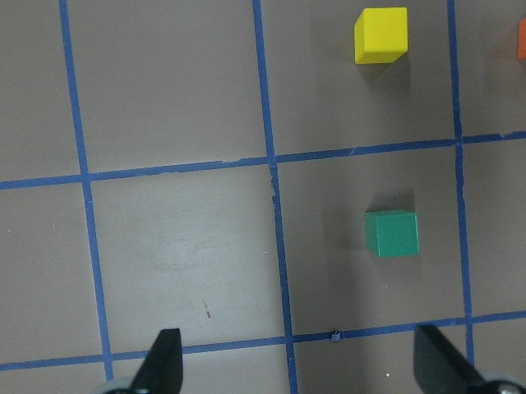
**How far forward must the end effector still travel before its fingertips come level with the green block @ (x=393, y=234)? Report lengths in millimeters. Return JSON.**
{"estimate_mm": 285}

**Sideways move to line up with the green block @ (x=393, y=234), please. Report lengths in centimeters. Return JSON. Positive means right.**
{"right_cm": 13.5}

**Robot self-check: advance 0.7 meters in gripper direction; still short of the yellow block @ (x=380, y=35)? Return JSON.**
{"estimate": false}

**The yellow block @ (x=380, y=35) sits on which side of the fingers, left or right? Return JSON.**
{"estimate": "right"}

